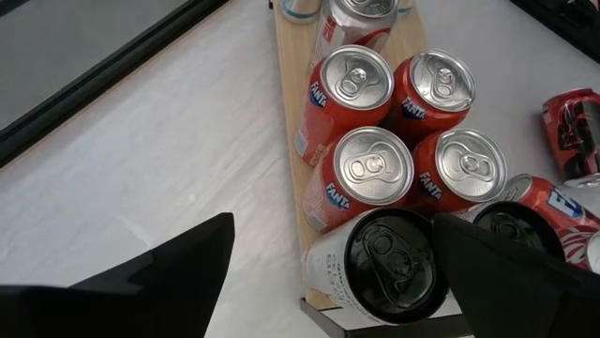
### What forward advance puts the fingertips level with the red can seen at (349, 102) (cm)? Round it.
That'd be 12 centimetres.

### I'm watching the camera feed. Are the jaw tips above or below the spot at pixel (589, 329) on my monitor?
The jaw tips appear above the spot at pixel (589, 329) in the photo.

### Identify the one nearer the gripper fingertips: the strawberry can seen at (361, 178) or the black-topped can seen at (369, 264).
It's the black-topped can that's closer.

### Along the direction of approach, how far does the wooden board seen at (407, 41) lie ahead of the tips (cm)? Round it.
33 centimetres ahead.

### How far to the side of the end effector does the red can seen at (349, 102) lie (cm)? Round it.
2 centimetres to the right to line up with the red can seen at (349, 102).

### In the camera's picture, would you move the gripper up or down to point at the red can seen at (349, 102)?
Head up to aim at the red can seen at (349, 102).

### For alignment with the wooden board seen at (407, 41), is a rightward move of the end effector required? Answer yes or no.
Yes.

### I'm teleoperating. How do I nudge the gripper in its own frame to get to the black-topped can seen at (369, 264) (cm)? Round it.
Measured from the fingertips in the gripper frame, the black-topped can seen at (369, 264) lies 2 centimetres to the right, 4 centimetres down and 3 centimetres forward.

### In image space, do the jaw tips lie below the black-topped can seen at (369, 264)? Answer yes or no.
No.

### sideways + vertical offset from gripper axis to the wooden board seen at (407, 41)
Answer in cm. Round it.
The sideways and vertical offset from the gripper's axis to the wooden board seen at (407, 41) is 12 centimetres to the right and 8 centimetres up.

